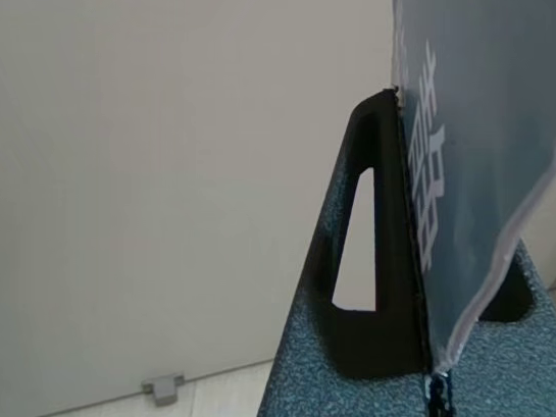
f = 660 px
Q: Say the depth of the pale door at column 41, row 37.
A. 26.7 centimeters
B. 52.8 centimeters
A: B. 52.8 centimeters
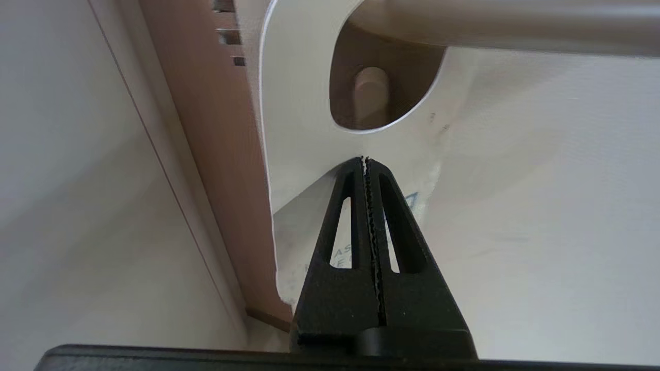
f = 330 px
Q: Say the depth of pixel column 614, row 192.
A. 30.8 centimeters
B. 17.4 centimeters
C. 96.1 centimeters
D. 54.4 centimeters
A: B. 17.4 centimeters
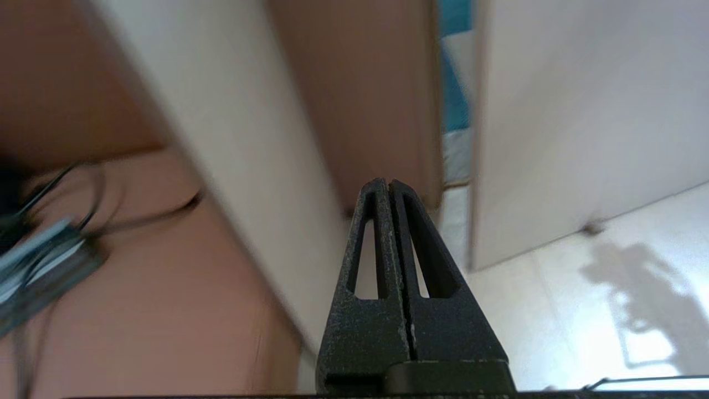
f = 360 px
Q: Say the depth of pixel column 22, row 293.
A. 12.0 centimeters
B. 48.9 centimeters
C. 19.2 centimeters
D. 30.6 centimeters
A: B. 48.9 centimeters
